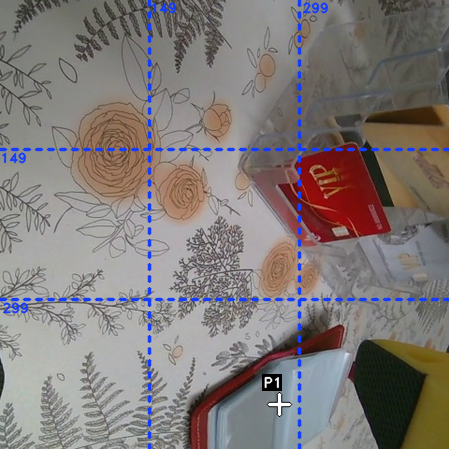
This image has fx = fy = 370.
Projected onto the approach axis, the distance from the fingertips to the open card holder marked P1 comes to 5 inches.
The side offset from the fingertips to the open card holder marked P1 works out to 3 inches right.
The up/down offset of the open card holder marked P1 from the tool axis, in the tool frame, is 7 inches down.
